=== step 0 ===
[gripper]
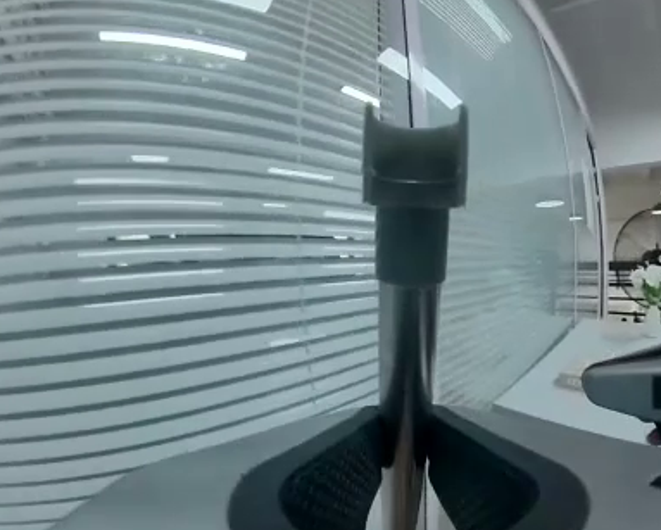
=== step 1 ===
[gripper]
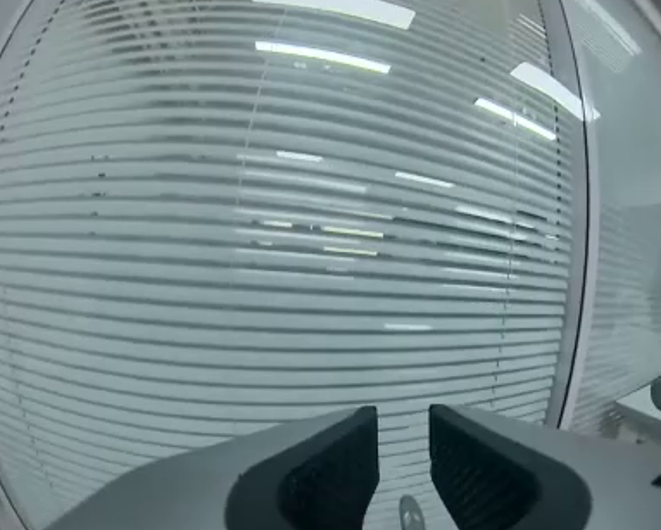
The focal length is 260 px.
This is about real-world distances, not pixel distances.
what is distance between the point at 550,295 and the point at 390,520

44.7 centimeters

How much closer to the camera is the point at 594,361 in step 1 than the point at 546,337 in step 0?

28.3 centimeters

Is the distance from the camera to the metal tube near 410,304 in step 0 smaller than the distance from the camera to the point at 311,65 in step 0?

yes

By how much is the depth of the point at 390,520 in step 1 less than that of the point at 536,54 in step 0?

47.7 centimeters

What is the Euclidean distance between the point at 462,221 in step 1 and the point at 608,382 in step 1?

50.4 centimeters

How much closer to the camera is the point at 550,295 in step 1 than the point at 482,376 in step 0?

10.0 centimeters

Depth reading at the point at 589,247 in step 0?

103.3 centimeters

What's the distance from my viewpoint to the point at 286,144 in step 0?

28.0 centimeters

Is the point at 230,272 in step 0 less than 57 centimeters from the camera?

yes

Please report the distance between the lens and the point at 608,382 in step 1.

31.5 centimeters

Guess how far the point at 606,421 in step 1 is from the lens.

31.5 centimeters

